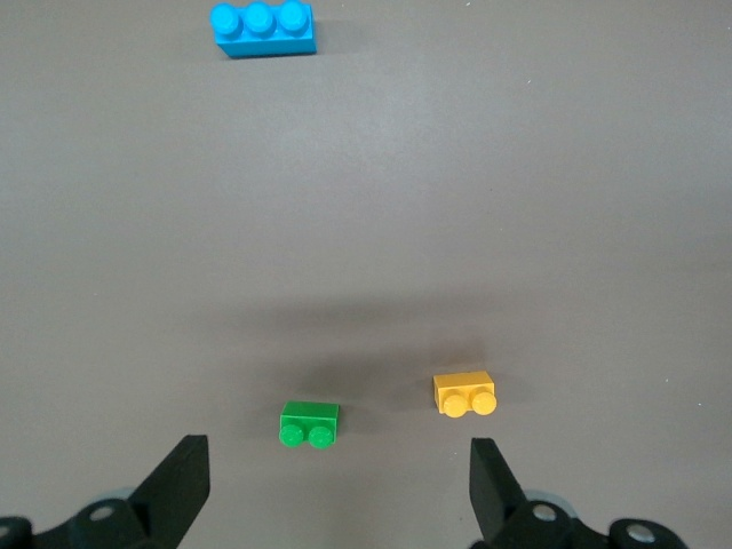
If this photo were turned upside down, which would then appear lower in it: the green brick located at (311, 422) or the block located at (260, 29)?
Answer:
the block
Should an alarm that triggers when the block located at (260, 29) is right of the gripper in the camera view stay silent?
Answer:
yes
